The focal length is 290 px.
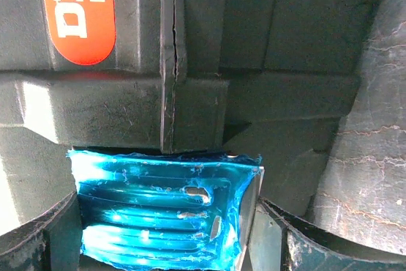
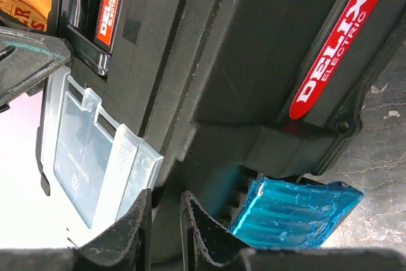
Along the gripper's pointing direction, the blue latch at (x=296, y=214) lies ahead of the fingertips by 0.6 cm.
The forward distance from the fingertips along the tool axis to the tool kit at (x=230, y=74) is 2.2 cm.
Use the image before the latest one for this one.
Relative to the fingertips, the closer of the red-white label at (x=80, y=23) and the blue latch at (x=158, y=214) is the blue latch.
